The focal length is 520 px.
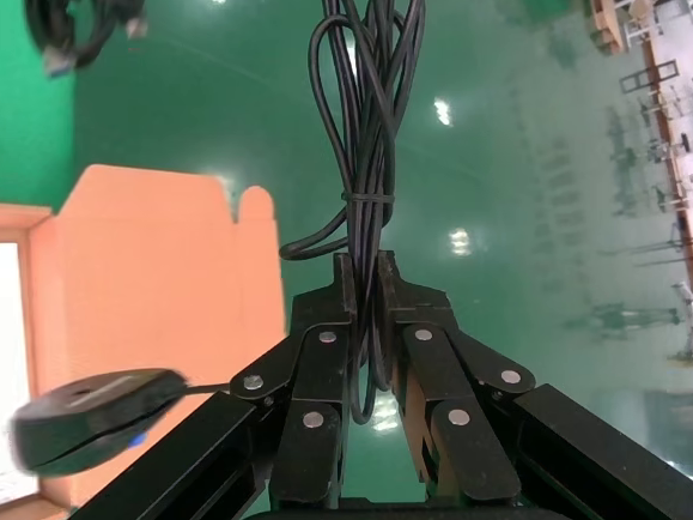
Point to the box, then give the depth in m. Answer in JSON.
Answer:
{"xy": [157, 260], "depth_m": 0.454}

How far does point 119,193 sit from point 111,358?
139 mm

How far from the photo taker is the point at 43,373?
1.339 ft

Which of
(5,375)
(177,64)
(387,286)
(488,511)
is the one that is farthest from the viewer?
(177,64)

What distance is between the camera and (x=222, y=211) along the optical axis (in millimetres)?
512

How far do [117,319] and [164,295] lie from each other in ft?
0.15

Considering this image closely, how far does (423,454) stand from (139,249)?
1.315ft

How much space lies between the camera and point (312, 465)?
79 mm

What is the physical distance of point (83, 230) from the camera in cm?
41.5

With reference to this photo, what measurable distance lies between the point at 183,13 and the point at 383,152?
607mm

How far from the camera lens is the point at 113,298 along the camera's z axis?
1.384 feet

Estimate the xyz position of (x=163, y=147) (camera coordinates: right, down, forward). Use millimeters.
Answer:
(-205, -125, 578)

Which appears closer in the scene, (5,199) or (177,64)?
(5,199)

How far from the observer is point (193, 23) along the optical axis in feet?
2.11

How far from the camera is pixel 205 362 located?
470mm

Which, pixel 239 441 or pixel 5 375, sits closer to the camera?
pixel 239 441

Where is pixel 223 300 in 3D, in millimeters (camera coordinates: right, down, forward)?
(-118, 38, 496)

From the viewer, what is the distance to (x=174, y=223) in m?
0.47
